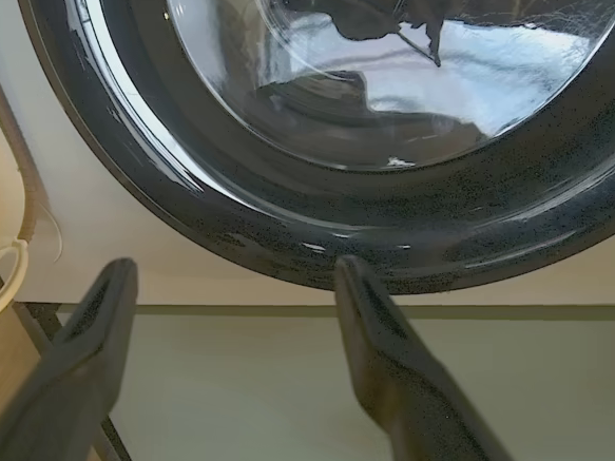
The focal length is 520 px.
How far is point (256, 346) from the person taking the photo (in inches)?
21.25

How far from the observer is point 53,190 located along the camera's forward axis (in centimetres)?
45.1

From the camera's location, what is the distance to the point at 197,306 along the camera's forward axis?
0.52 meters

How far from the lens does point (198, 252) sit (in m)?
0.48

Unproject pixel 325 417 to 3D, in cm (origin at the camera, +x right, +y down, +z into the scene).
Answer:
(2.0, 21.4, 59.1)

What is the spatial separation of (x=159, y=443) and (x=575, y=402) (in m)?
0.48

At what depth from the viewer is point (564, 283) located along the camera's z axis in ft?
1.57

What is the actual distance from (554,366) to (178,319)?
1.235 ft

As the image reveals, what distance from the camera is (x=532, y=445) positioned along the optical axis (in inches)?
23.49

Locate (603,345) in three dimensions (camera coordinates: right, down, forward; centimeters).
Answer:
(27.7, 10.8, 51.2)

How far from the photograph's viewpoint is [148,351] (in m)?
0.55

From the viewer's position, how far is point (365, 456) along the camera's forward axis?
623mm

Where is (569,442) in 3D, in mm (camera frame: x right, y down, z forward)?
(285, 232, 590)

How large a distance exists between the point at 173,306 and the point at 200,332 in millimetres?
42

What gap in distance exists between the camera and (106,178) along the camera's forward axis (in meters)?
0.44

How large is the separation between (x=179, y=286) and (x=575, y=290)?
0.36 meters
